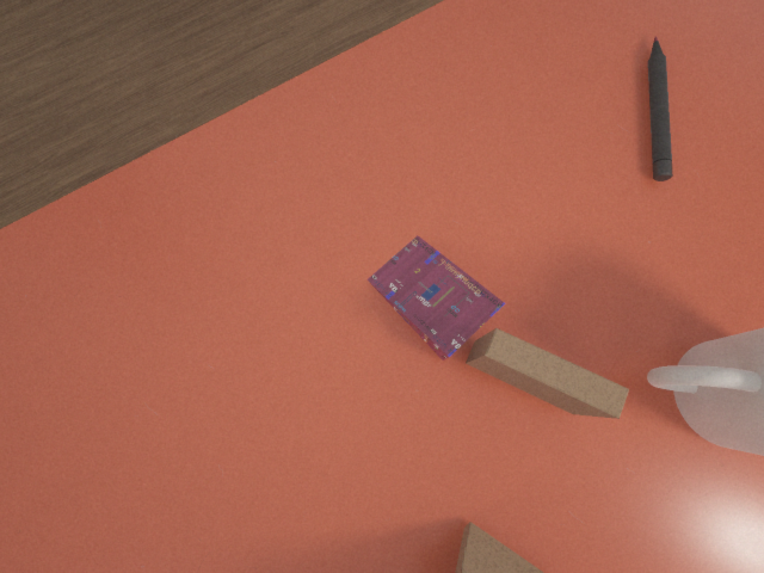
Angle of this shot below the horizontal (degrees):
76 degrees
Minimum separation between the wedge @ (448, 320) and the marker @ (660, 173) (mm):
153 millimetres
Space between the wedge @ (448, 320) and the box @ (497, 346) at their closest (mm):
5 millimetres
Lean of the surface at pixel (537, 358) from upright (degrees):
90 degrees
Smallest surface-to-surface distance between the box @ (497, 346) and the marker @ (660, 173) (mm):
162 millimetres
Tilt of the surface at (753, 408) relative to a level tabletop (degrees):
87 degrees
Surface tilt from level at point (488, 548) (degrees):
54 degrees
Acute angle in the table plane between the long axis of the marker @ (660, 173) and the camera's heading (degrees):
7 degrees
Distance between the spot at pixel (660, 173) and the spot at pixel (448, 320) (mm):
188 millimetres
